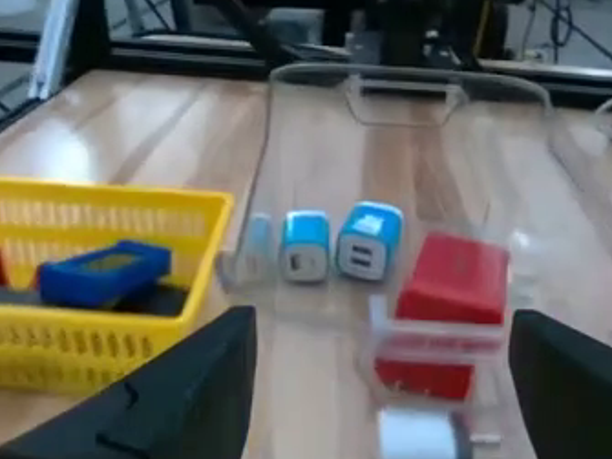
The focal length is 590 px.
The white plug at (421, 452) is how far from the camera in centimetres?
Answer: 21.6 cm
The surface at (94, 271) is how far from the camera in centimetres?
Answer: 29.2 cm
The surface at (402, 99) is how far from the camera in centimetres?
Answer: 66.9 cm
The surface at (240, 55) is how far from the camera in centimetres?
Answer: 72.3 cm
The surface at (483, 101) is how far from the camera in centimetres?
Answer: 67.6 cm
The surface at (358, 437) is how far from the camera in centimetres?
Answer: 26.1 cm
